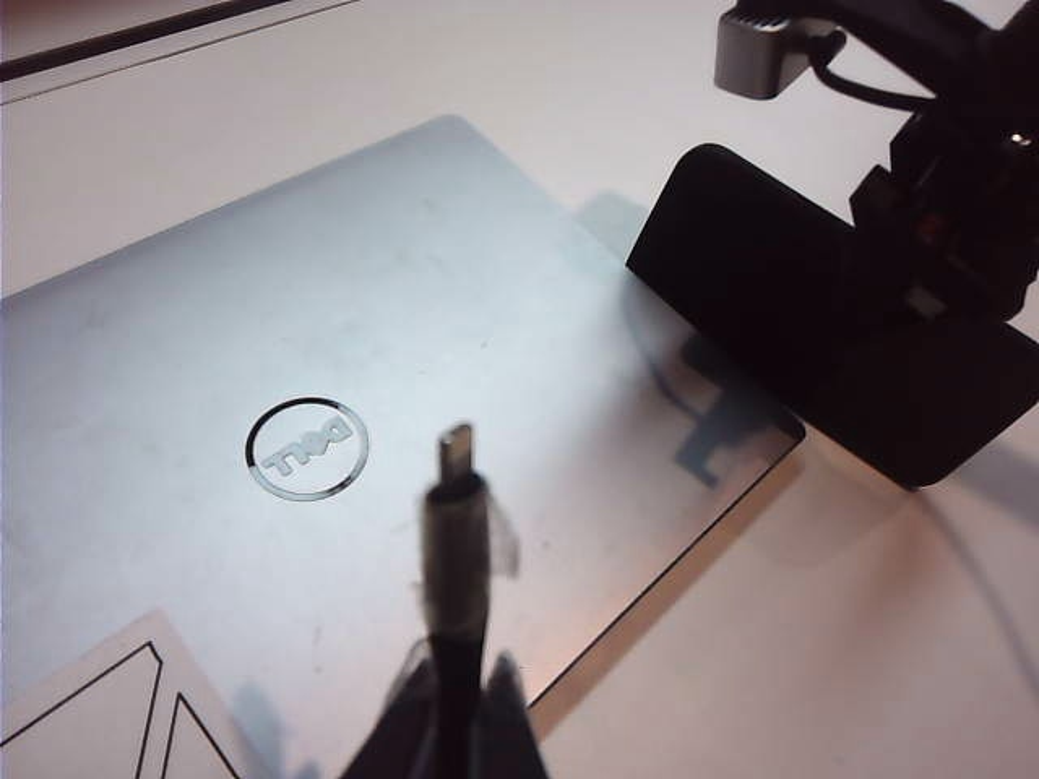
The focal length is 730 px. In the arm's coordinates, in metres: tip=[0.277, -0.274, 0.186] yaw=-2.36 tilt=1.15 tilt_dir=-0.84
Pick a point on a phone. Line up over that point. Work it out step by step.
Phone: pixel (814, 309)
Going straight down, the gripper lands: below the picture
Error right in the picture ≈ 0.132 m
Error up in the picture ≈ 0.177 m
Picture right, in the arm's axes = (cos(yaw), sin(yaw)) = (cos(-2.36), sin(-2.36)) = (-0.710, -0.704)
Picture up, in the arm's axes = (-sin(yaw), cos(yaw)) = (0.704, -0.710)
Move = error right × picture right + error up × picture up = 0.132 × (-0.710, -0.704) + 0.177 × (0.704, -0.710) = (0.031, -0.219) m
New position = tip + move = (0.277, -0.274) + (0.031, -0.219) = (0.308, -0.493) m
Length of the move = √(0.031² + (-0.219)²) = 0.221 m
Lined up before the move (within 0.02 m)? 0.221 ≥ 0.02, so no
